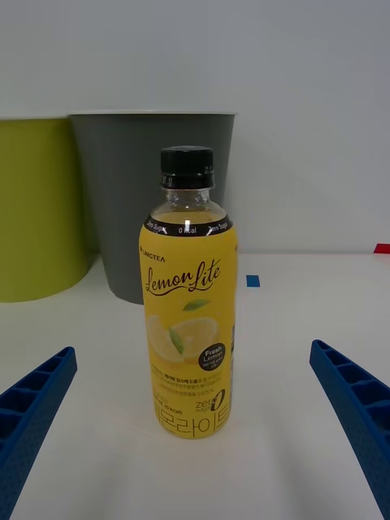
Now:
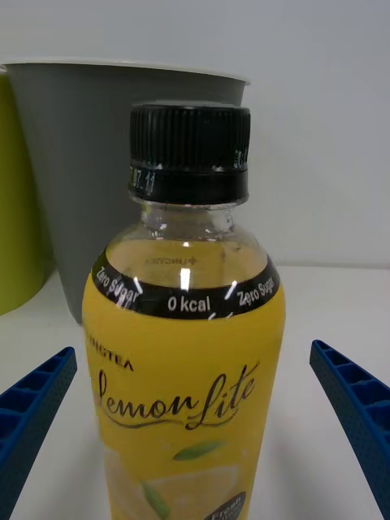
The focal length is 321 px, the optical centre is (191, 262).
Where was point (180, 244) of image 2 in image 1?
[184, 207]
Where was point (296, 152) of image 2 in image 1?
[285, 161]
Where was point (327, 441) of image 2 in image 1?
[297, 364]
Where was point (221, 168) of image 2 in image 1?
[199, 174]
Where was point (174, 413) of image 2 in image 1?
[183, 282]
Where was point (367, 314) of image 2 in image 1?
[345, 288]
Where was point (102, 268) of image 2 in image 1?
[149, 221]
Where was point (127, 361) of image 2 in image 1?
[162, 257]
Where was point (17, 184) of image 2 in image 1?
[71, 193]
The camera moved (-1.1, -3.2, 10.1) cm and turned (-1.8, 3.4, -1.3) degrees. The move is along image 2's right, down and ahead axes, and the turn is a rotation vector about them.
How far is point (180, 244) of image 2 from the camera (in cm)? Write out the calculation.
Match in image 1: (184, 207)
Lens distortion: small
Without the rotation = (184, 207) rotated by (1.8, -3.4, 1.3) degrees = (166, 196)
Shift in y = 196 - 244 = -48 px
Pixels from centre = 196 - 262 = -66 px
Depth = (focal length * move down - pixels from centre * move ahead) / shift = (321 * (-3.2) - (-66) * 10.1) / (-48) = (-1027.2 - (-666.6)) / (-48) = -360.6 / (-48) = 7.5 cm
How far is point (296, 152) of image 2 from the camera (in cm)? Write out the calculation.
Match in image 1: (285, 161)
Lens distortion: small
Without the rotation = (285, 161) rotated by (1.8, -3.4, 1.3) degrees = (268, 153)
Shift in x = 268 - 296 = -28 px
Pixels from centre = 268 - 191 = 77 px
Depth = (focal length * move right - pixels from centre * move ahead) / shift = (321 * (-1.1) - 77 * 10.1) / (-28) = (-353.1 - 777.7) / (-28) = -1130.8 / (-28) = 40.4 cm
